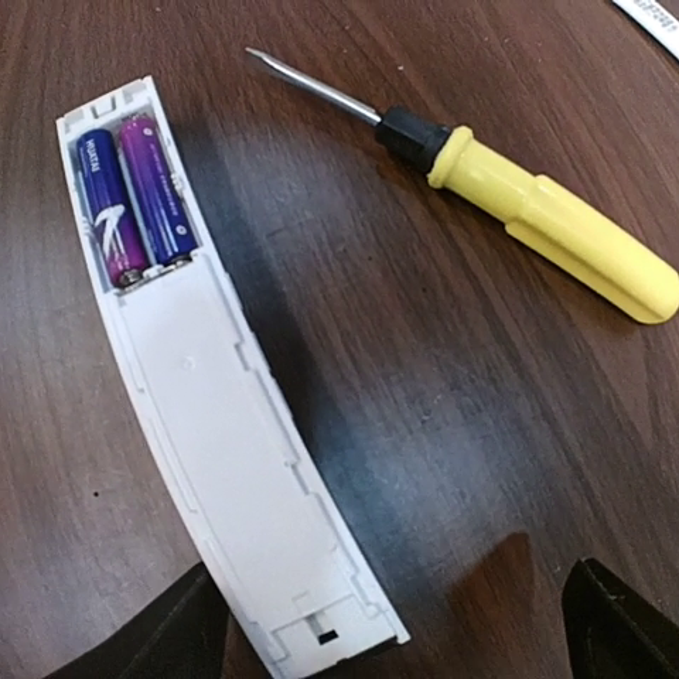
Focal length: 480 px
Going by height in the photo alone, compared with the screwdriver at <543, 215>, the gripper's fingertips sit lower.
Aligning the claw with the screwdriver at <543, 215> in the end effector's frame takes 0.04 metres right and 0.07 metres up.
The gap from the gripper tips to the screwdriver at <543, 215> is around 0.10 metres.
